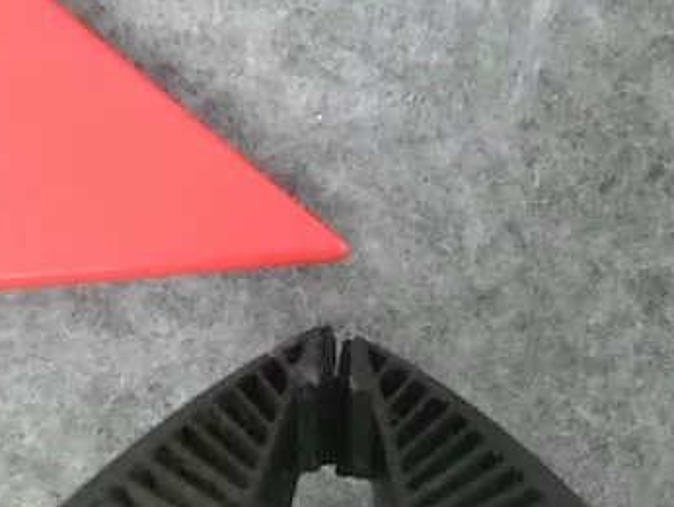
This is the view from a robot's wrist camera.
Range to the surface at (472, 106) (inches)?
Approx. 5.6 inches.
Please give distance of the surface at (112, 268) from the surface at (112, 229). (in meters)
Approx. 0.006 meters.
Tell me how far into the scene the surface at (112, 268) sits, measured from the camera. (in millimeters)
Approx. 127 millimeters.
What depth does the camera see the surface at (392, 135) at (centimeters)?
Approx. 14.1 centimeters.
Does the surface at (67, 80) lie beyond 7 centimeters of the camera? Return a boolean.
True
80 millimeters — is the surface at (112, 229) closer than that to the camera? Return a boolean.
False
